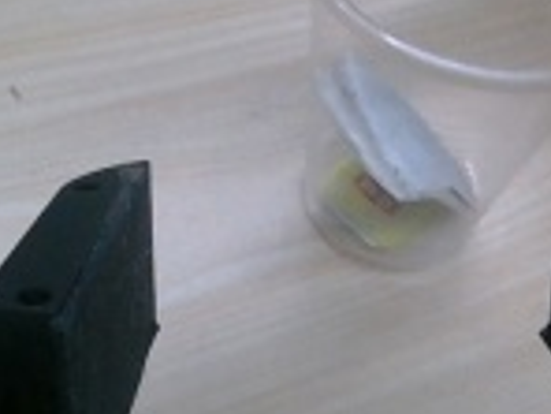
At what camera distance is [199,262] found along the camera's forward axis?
0.703ft

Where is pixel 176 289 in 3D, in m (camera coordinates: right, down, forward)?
(-0.025, 0.021, 0.210)

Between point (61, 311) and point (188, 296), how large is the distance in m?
0.138

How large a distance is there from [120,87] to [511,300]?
12.8 centimetres

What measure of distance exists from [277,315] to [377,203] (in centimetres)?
4.4

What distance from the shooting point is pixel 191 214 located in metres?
0.221

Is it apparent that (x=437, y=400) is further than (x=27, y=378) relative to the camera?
Yes

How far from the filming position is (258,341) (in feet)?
0.671

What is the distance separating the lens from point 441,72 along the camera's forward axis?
13.1cm

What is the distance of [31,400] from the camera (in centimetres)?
7.3

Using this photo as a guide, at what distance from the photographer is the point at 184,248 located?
0.216 m

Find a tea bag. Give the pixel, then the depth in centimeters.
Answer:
(389, 139), 15.8 centimeters

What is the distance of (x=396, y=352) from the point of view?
205 millimetres

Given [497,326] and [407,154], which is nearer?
[407,154]

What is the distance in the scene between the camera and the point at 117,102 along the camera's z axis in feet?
0.782

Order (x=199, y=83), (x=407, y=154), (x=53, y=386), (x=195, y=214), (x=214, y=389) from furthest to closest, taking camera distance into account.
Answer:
(x=199, y=83)
(x=195, y=214)
(x=214, y=389)
(x=407, y=154)
(x=53, y=386)

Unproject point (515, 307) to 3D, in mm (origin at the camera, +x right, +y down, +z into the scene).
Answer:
(64, 27, 214)

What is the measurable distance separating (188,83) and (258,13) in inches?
1.45
